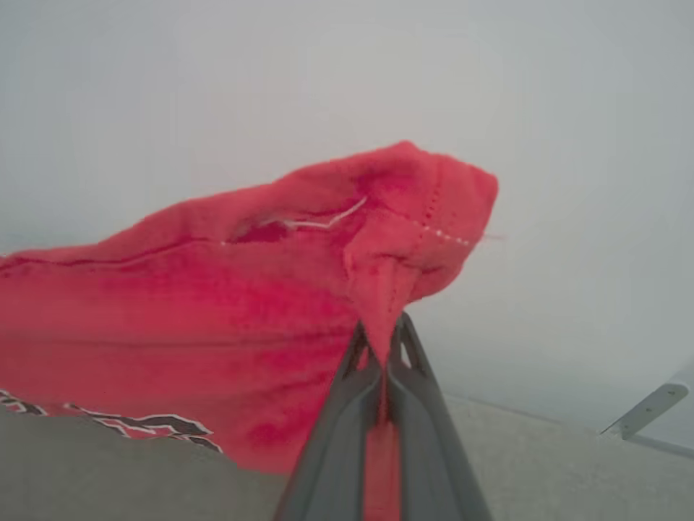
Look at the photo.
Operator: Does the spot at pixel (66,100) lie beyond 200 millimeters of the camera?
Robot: Yes
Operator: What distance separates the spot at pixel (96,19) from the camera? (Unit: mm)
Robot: It's about 293 millimeters away.
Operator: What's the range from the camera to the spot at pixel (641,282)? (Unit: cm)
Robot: 34.9 centimeters, roughly.
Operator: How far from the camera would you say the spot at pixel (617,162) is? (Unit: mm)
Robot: I'd say 279 millimeters.
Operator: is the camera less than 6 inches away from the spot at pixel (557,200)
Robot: No
